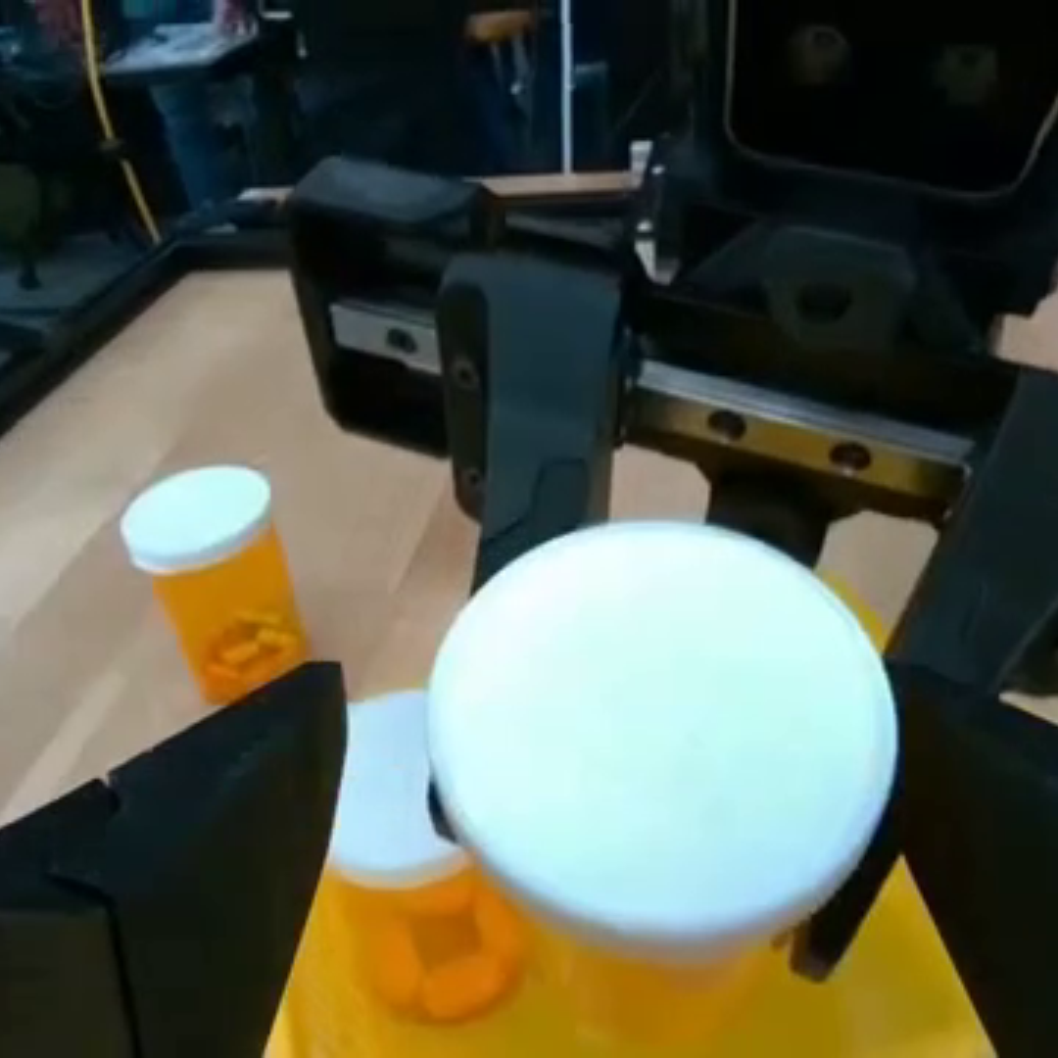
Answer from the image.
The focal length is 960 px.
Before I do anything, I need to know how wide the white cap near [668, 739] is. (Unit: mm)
41 mm.

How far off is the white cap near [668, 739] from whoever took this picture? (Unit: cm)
8.4 cm.

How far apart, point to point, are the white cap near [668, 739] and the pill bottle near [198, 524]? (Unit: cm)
21.4 cm.

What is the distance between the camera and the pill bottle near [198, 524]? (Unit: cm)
27.3 cm.

